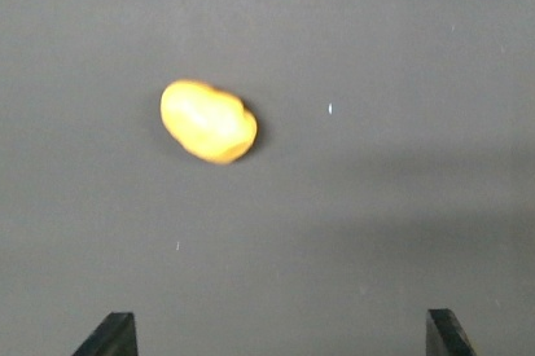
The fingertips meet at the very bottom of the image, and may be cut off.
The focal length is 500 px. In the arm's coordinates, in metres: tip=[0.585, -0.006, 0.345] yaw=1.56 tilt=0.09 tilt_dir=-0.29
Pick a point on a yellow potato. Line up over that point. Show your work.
Yellow potato: pixel (209, 119)
Going straight down, the gripper lands at: (313, 155)
Error right in the picture ≈ -0.091 m
Error up in the picture ≈ 0.045 m
Picture right, in the arm's axes = (cos(yaw), sin(yaw)) = (cos(1.56), sin(1.56)) = (0.011, 1.000)
Picture up, in the arm's axes = (-sin(yaw), cos(yaw)) = (-1.000, 0.011)
Move = error right × picture right + error up × picture up = -0.091 × (0.011, 1.000) + 0.045 × (-1.000, 0.011) = (-0.046, -0.091) m
New position = tip + move = (0.585, -0.006) + (-0.046, -0.091) = (0.539, -0.097) m
Distance to move = √((-0.046)² + (-0.091)²) = 0.102 m
Already lined up (within 0.02 m)? 0.102 ≥ 0.02, so no
